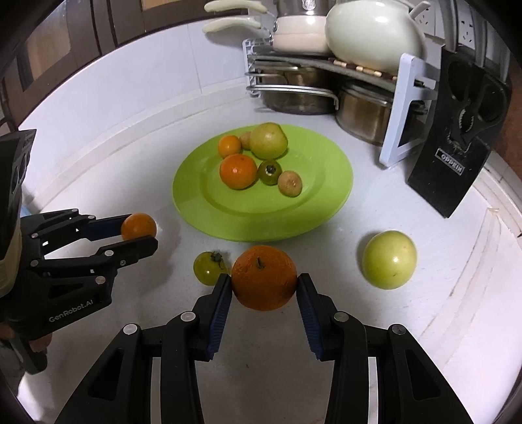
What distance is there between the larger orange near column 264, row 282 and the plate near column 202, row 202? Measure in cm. approx. 14.2 centimetres
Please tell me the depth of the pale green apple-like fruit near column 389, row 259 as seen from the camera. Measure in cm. approx. 12.7 centimetres
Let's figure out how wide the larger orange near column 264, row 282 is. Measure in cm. approx. 3.7 centimetres
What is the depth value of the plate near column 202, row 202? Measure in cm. approx. 21.3 centimetres
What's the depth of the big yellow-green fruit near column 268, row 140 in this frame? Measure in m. approx. 0.230 metres
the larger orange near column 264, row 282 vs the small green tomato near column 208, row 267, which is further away the small green tomato
